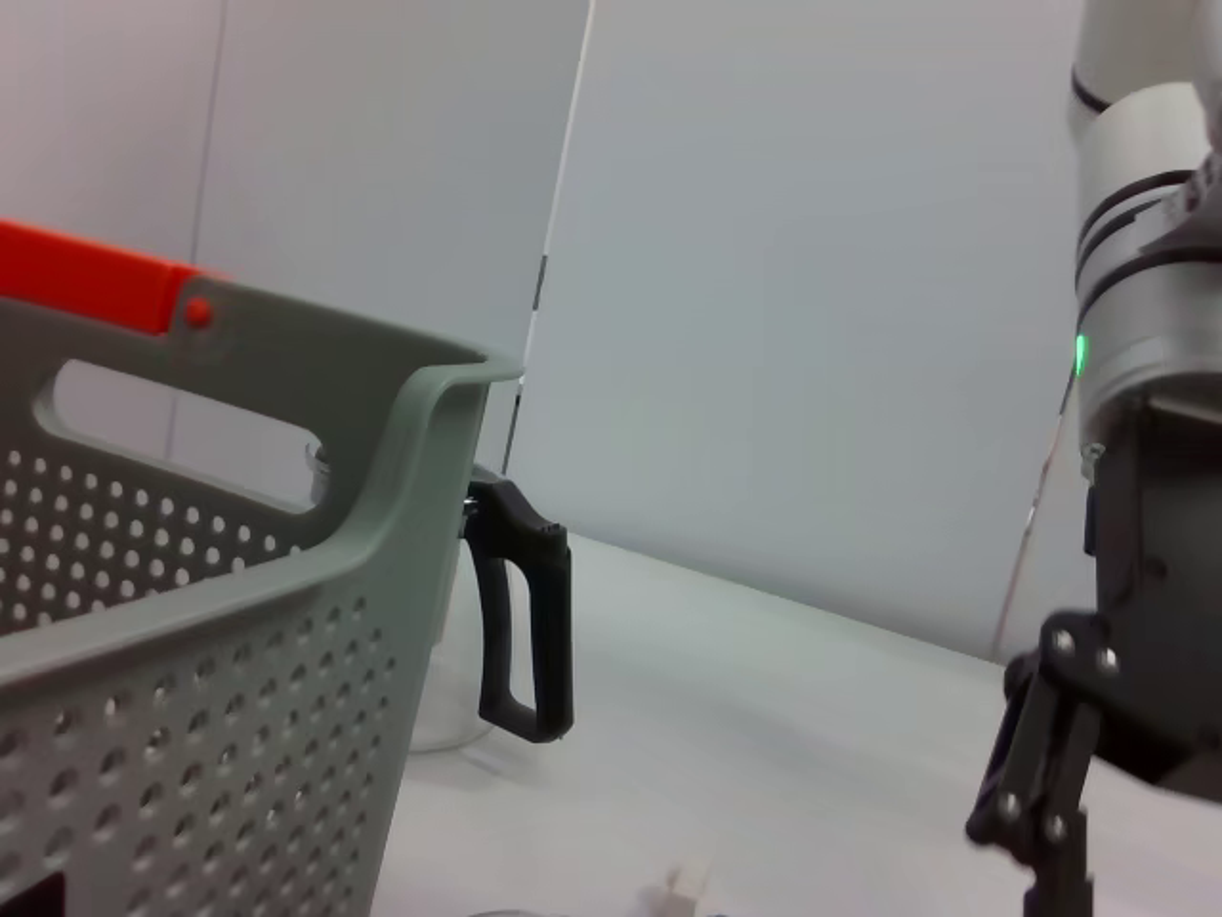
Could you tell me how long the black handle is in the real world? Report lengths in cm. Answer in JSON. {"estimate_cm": 10.6}
